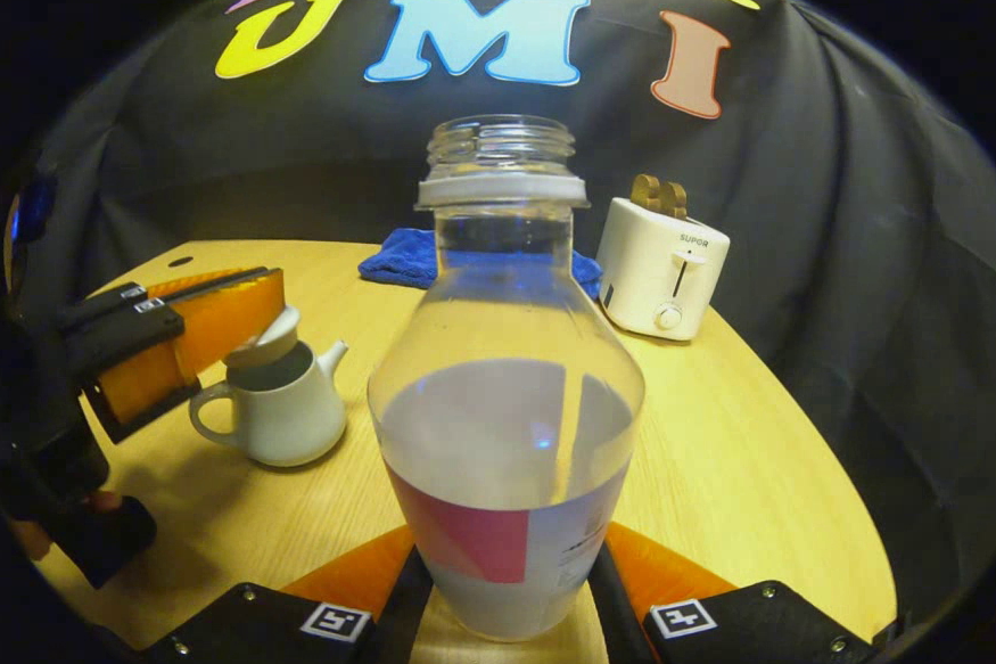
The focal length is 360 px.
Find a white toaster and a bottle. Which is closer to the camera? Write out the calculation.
White toaster: at (663, 252), depth ≈ 34.0 cm
Bottle: at (505, 388), depth ≈ 6.6 cm
Compare the depths: 6.6 < 34.0
Closer to the camera: bottle
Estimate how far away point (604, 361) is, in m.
0.07
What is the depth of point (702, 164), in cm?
45.3
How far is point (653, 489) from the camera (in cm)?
22.7
